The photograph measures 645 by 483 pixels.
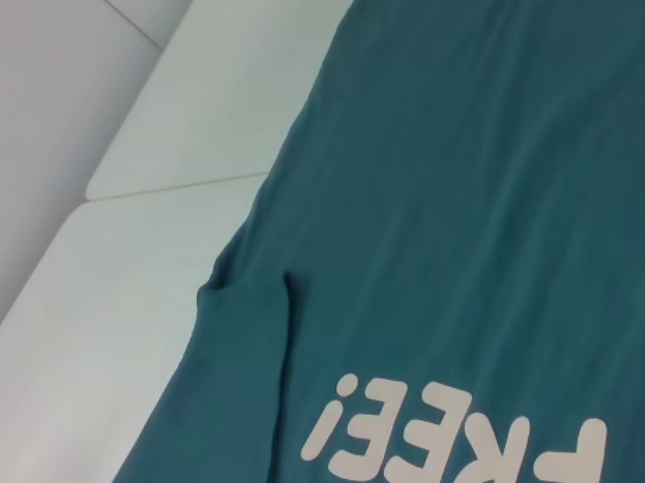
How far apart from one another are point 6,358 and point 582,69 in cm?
58.2

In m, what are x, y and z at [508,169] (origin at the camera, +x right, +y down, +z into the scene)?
(0.102, -0.040, 0.459)

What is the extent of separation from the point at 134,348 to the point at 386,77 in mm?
273

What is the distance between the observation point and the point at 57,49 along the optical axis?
902mm

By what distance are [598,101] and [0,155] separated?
2.074ft

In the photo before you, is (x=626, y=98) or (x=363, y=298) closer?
(x=626, y=98)

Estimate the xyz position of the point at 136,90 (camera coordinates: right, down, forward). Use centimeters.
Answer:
(-20.8, -17.0, 96.1)

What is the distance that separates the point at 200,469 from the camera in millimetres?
497

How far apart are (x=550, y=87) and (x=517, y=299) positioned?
0.453ft

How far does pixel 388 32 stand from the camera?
24.81 inches

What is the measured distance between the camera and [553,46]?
0.491 m

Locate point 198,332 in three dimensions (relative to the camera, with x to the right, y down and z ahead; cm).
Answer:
(-8.1, 6.0, 56.5)

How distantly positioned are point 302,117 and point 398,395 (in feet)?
0.940

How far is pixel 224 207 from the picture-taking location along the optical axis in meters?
0.669

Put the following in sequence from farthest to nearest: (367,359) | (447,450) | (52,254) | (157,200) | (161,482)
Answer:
1. (52,254)
2. (157,200)
3. (161,482)
4. (367,359)
5. (447,450)

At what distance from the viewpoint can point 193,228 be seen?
686 millimetres

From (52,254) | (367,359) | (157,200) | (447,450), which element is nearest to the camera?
(447,450)

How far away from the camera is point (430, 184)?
500 mm

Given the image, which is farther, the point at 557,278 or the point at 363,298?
the point at 363,298

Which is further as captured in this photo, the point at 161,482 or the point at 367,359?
the point at 161,482

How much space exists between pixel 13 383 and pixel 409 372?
45.2 centimetres

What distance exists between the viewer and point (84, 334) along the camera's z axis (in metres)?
0.712

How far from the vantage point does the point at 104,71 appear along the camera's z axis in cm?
93.6
